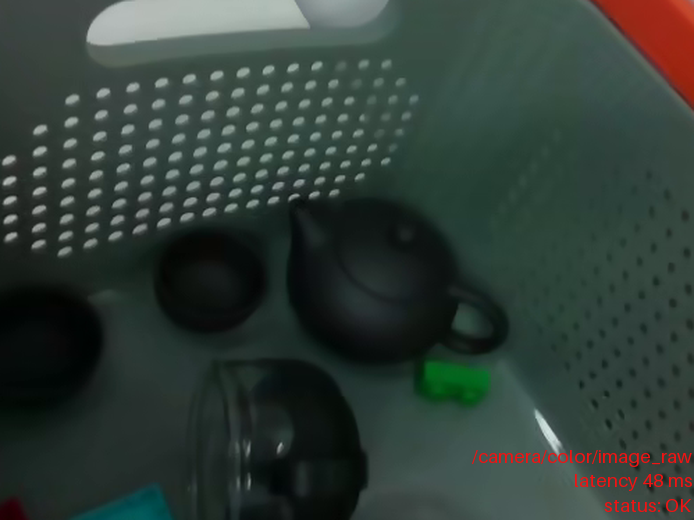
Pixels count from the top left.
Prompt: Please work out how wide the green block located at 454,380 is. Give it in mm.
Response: 17

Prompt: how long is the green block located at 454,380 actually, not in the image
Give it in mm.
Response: 35

